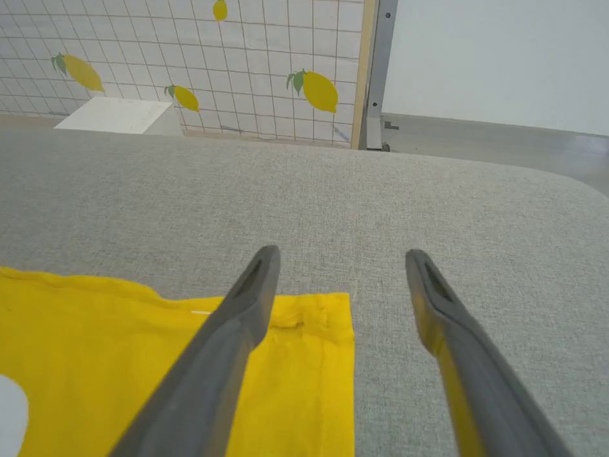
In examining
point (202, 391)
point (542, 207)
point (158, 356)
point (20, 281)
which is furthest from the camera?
point (542, 207)

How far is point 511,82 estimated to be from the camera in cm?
76.4

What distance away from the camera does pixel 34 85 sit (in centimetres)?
84.5

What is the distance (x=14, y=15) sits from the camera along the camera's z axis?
0.713 meters

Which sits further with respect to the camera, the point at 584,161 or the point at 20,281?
the point at 584,161

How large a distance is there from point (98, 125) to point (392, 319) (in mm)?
822

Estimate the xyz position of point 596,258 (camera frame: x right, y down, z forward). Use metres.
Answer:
(0.213, 0.022, 0.212)

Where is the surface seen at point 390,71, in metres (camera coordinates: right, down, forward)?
(0.226, -0.409, 0.806)

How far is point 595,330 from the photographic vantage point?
6.79 inches

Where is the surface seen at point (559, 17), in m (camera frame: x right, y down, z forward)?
(0.568, -0.473, 0.642)

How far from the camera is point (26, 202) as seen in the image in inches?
9.71

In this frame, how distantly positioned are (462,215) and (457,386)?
0.200 metres

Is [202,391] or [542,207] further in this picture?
[542,207]

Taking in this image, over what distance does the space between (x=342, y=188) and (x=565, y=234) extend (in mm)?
177

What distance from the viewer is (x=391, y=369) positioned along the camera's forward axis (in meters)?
0.159

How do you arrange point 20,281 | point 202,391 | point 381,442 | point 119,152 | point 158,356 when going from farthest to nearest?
1. point 119,152
2. point 20,281
3. point 158,356
4. point 381,442
5. point 202,391

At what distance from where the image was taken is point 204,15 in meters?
0.643

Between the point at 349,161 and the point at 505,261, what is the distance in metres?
0.158

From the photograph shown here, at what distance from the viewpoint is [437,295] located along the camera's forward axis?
0.086m

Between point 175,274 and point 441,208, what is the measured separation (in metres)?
0.196

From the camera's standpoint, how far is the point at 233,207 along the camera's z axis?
242 mm

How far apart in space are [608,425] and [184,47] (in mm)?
847

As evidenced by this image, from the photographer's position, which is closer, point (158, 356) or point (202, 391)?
point (202, 391)
